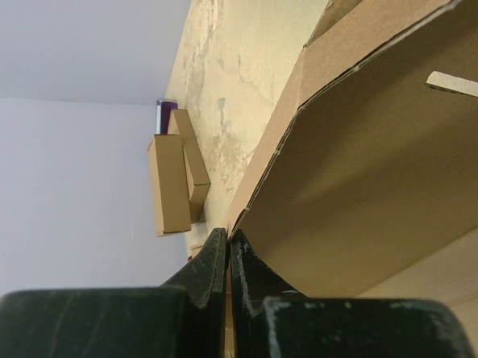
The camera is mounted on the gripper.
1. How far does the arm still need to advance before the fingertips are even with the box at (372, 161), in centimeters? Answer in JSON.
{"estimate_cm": 1.3}
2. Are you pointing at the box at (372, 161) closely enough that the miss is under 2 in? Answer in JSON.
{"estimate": false}
